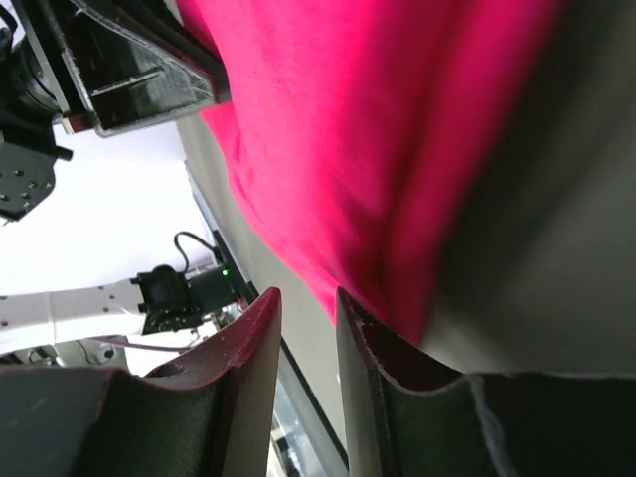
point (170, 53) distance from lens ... 19.1 centimetres
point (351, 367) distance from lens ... 9.6 centimetres
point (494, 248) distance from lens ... 8.8 centimetres
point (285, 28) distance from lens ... 9.8 centimetres
